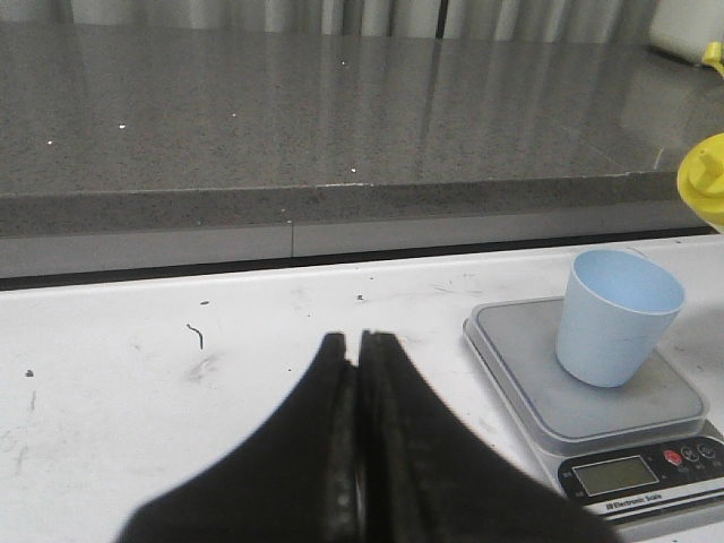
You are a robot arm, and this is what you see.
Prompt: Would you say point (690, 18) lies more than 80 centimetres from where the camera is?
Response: yep

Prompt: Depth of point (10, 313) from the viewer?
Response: From where the picture was taken, point (10, 313) is about 48.4 centimetres away.

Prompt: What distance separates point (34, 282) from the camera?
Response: Point (34, 282) sits 52.1 centimetres from the camera.

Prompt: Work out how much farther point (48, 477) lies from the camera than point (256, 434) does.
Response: The front-to-back separation from point (256, 434) back to point (48, 477) is 28.0 centimetres.

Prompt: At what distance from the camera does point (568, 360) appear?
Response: Point (568, 360) has a depth from the camera of 41.9 centimetres.

